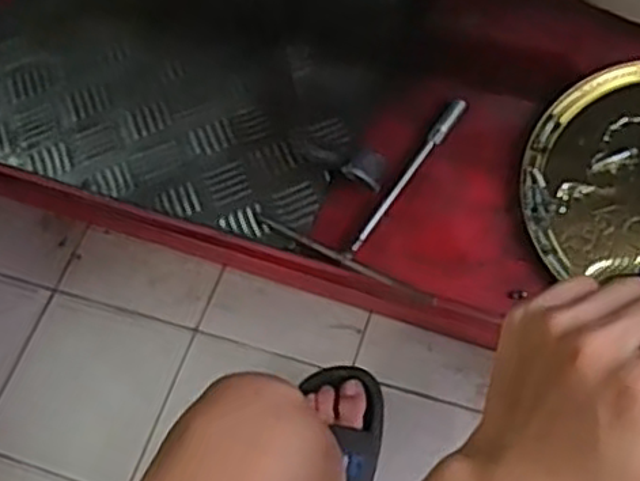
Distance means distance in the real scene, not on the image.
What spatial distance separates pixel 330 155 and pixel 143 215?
0.585ft

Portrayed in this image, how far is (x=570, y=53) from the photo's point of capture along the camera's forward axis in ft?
2.45

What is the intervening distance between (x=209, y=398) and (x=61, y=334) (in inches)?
27.29

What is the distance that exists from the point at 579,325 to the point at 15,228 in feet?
3.25

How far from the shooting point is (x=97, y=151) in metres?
0.80

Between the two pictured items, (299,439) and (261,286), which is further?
(261,286)

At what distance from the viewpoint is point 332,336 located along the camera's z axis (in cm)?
103.4

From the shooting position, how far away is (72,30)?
0.88 meters

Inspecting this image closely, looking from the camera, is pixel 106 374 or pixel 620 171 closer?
pixel 620 171

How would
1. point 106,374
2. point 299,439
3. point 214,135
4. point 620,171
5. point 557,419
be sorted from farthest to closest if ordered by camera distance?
point 106,374, point 214,135, point 620,171, point 299,439, point 557,419

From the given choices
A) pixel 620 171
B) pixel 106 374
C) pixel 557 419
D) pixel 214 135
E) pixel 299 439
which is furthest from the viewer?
pixel 106 374

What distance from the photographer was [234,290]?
3.563ft

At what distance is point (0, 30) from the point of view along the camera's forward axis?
863 millimetres

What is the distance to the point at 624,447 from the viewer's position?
0.32 m

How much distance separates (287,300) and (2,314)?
372mm

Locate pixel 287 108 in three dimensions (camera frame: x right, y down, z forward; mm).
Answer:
(-29, -121, 765)

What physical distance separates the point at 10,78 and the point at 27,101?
0.117ft

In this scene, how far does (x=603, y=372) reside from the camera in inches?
12.45

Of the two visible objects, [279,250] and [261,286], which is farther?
[261,286]

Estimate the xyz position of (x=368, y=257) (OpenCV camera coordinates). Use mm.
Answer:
(41, 13, 691)

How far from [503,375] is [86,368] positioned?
807 millimetres

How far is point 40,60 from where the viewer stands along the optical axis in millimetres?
862

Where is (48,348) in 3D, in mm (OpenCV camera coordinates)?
(-335, 132, 1101)
